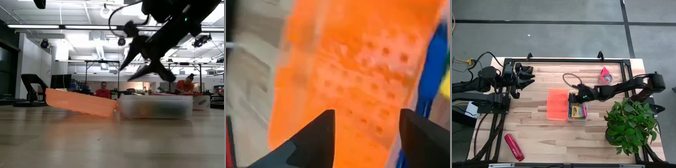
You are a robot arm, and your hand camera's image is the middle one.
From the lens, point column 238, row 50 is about 43 cm away.
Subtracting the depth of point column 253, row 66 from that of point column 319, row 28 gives -13 cm.
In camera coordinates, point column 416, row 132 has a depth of 8 cm.
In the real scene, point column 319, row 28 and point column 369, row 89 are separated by 10 cm, point to point.
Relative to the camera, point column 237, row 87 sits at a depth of 44 cm.
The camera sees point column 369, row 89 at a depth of 21 cm.
